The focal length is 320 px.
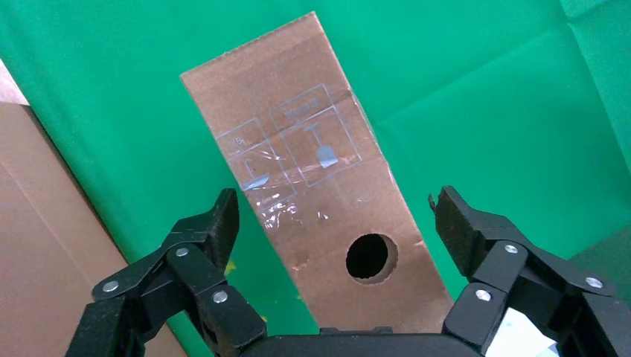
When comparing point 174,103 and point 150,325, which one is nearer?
point 150,325

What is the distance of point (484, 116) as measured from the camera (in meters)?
0.34

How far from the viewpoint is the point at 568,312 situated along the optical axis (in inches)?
3.75

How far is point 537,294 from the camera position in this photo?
0.332ft

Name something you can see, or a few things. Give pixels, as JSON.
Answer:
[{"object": "cardboard box", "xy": [312, 172]}]

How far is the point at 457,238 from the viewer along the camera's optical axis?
0.14 m

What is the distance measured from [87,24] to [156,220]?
190 millimetres

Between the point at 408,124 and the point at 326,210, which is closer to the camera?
the point at 326,210

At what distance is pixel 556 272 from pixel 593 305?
0.046 feet

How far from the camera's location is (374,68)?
0.32 metres

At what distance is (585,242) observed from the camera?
0.39m

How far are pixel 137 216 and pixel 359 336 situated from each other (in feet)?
1.03

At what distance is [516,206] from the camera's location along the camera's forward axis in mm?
369

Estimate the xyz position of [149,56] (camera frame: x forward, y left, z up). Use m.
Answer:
(0.297, 0.154, 0.117)

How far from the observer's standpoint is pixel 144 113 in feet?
1.00

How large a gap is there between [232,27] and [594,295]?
314 millimetres

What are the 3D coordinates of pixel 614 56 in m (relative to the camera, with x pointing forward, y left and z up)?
(0.354, -0.328, 0.139)

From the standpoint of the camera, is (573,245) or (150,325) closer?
(150,325)
